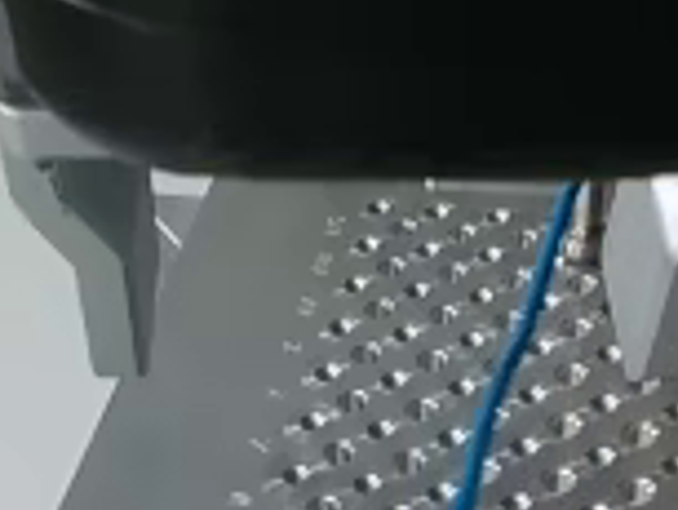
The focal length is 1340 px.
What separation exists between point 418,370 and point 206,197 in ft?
0.377

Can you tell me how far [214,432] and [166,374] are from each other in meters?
0.030

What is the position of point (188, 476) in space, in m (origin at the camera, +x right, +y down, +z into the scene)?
(-0.042, 0.061, 0.370)

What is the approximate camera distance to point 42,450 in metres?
1.323

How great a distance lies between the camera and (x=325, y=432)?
37.9 centimetres

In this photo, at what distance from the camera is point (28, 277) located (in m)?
1.507

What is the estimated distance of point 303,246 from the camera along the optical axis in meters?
0.444

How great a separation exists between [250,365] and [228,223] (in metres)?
0.070

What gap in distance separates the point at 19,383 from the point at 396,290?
3.398ft

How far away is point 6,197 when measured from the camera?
1.616m

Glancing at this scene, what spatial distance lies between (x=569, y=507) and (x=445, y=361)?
6.5 centimetres

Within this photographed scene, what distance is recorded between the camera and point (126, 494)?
14.47 inches

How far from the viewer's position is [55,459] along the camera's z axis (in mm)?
1317

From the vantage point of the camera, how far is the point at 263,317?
1.375 feet

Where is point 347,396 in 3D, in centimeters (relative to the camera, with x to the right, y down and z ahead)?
(0.3, 4.1, 39.2)

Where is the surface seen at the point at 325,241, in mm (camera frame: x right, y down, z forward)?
(-4, -4, 446)

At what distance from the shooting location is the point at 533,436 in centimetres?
37.3
